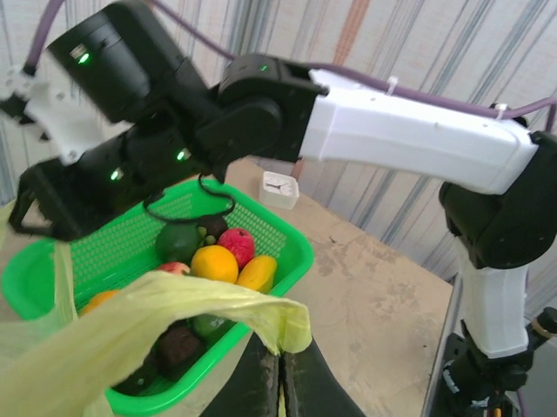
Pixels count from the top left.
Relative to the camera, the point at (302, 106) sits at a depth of 22.8 cm.
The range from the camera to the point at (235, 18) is 82.4 cm.
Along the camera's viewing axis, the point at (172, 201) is 57.5 cm out.
